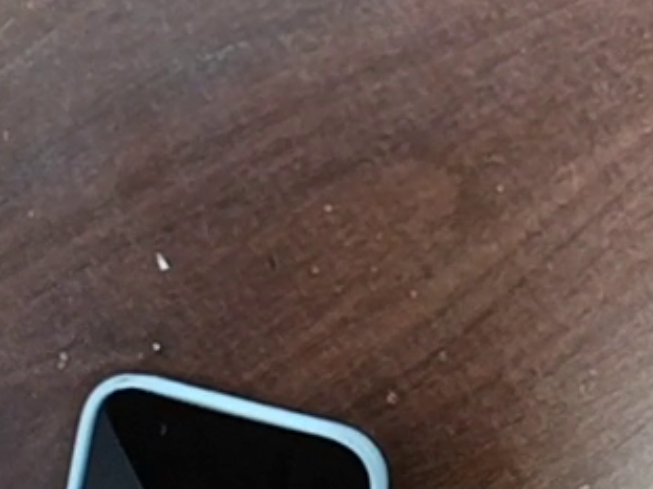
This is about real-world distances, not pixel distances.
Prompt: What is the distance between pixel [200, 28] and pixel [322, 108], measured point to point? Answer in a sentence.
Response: My estimate is 4.5 cm.

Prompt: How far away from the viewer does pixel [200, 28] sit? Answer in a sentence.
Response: It's about 19.1 cm away.

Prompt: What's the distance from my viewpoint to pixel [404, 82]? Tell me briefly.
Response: Estimated at 17.6 cm.

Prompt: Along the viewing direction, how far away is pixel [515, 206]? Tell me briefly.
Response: Estimated at 16.5 cm.

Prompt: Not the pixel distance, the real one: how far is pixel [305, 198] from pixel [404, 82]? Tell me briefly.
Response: Roughly 3.9 cm in a straight line.

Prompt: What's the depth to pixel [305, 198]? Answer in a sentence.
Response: Pixel [305, 198] sits about 17.6 cm away.

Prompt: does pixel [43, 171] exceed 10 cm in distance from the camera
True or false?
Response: True

